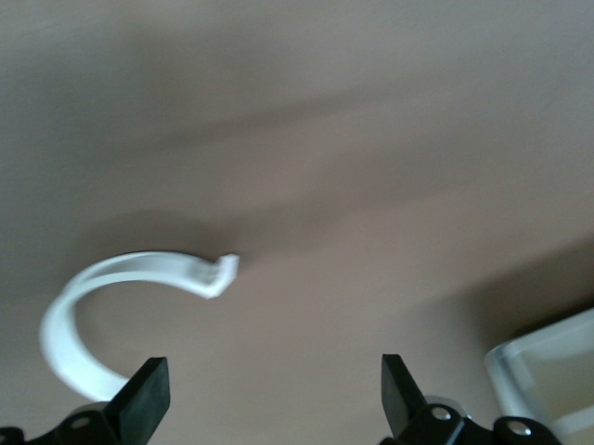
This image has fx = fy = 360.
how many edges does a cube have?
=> twelve edges
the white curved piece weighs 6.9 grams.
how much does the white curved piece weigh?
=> the white curved piece weighs 6.9 grams.
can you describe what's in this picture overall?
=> a curved white piece, shaped like a hook or a c, is on a plain brownish-grey surface. two black gripper fingers reach in from the bottom edge, and part of a pale, see-through-looking container shows at the lower right. the picture is a bit blurry, with soft shadows across the surface.
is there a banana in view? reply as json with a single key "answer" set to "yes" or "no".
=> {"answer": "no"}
Given the spot at pixel <477, 127> and the spot at pixel <122, 346>, return the one closer to the camera. Tell me briefly.
=> Should be the spot at pixel <477, 127>.
Please determine whether the spot at pixel <418, 323> is closer to the camera than the spot at pixel <577, 79>.
=> nope
distance camera the curved white strip seen at <62, 326>
I need it in inches. Tell me briefly.
=> Estimated at 11.0 inches.
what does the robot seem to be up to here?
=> probably picking up the curved piece
